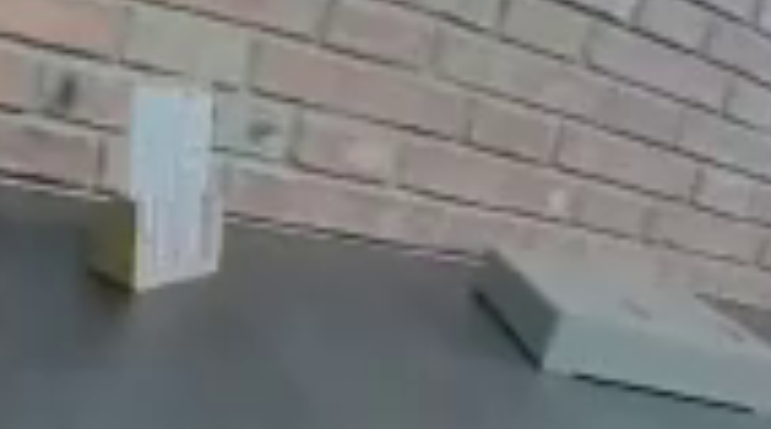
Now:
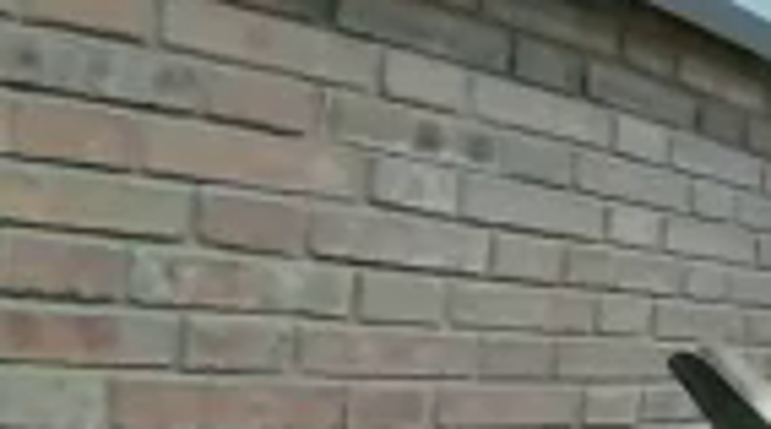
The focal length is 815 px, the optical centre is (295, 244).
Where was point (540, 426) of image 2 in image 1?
[652, 192]
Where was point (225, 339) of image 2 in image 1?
[369, 25]
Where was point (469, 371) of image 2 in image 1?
[596, 116]
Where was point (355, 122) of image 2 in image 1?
out of view
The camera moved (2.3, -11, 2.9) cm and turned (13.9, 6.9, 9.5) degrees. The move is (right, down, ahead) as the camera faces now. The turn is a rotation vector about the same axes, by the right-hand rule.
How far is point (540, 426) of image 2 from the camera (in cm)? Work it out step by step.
Match in image 1: (652, 192)
Lens distortion: too large to triangulate
Estimated depth ≈ 94.6 cm
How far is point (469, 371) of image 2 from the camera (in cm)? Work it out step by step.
Match in image 1: (596, 116)
Lens distortion: too large to triangulate
Estimated depth ≈ 88.8 cm
